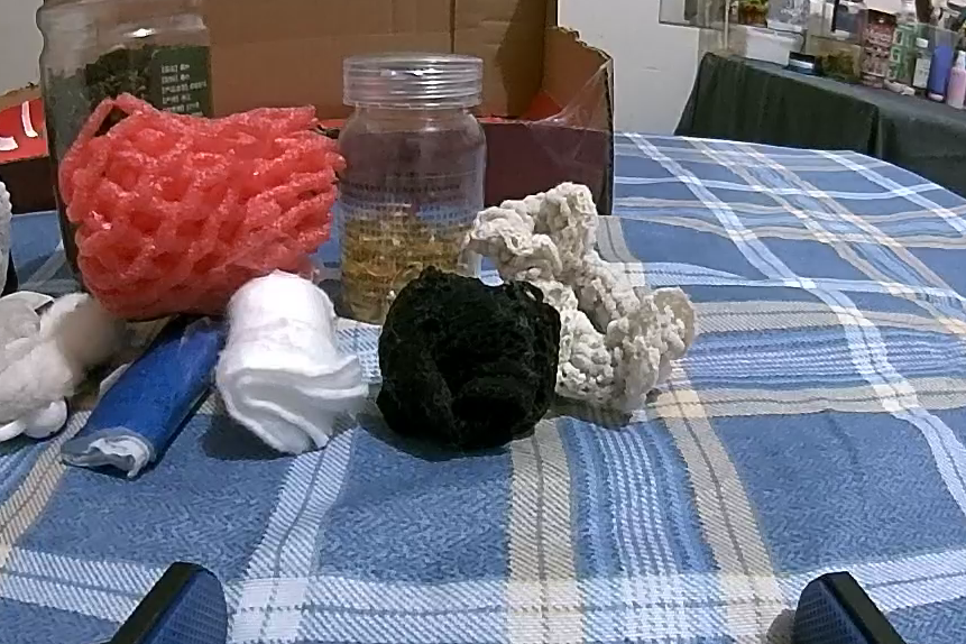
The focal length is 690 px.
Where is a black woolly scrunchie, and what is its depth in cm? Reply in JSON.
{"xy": [466, 350], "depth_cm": 14.4}
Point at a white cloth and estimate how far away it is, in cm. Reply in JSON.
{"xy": [285, 380], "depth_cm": 14.0}
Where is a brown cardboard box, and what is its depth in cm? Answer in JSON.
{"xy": [285, 16], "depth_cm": 46.7}
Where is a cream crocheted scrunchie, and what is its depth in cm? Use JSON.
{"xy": [622, 336], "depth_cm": 15.7}
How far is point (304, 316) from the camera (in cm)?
15.7
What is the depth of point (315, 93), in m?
0.50
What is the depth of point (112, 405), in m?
0.14
